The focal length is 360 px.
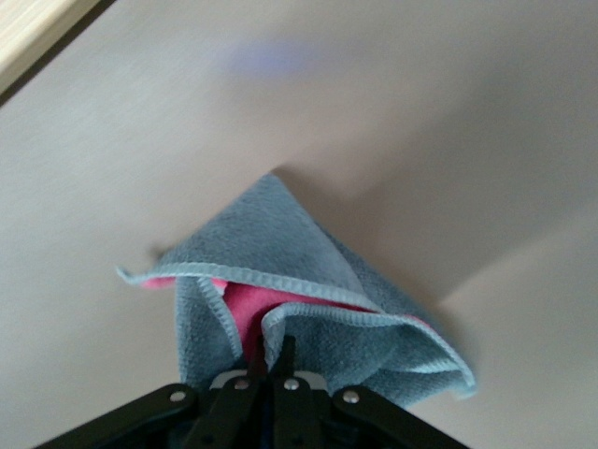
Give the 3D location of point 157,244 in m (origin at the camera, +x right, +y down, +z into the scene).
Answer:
(-0.074, 0.010, 0.186)

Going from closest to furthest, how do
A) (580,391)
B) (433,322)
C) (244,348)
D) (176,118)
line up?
(244,348) → (176,118) → (433,322) → (580,391)

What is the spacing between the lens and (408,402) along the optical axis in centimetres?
18.4

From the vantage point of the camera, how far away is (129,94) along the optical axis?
0.517 ft

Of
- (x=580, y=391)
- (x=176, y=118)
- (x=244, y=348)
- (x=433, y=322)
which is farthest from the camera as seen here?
(x=580, y=391)

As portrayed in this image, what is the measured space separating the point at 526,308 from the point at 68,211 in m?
0.26

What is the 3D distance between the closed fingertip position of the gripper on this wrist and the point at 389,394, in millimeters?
61

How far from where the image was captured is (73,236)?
7.16 inches

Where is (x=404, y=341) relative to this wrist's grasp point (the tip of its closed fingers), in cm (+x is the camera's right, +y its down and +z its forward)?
(6.1, -0.3, 1.3)

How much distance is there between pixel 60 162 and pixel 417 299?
19.6 cm

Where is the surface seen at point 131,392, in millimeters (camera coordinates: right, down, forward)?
(-106, 104, 223)

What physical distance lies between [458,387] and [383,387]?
7.9 cm

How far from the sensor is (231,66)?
0.509 ft

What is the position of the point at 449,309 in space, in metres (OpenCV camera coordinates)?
(0.086, 0.048, 0.209)

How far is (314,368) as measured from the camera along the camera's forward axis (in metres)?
0.16

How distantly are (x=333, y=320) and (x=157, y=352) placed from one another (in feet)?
0.39

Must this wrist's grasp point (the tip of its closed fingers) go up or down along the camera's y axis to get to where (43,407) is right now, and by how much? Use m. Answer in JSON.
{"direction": "down", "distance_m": 0.054}

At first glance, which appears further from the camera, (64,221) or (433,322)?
(433,322)

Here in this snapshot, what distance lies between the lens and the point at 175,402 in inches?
4.20

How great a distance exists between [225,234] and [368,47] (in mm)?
100

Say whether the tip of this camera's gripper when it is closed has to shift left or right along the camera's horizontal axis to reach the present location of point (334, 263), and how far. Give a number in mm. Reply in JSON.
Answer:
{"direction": "right", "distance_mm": 24}

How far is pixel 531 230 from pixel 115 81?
217 millimetres

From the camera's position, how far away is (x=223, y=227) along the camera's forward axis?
0.15 m

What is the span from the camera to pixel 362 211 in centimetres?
18.4

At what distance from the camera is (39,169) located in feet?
0.55

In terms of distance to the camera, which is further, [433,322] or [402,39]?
[433,322]
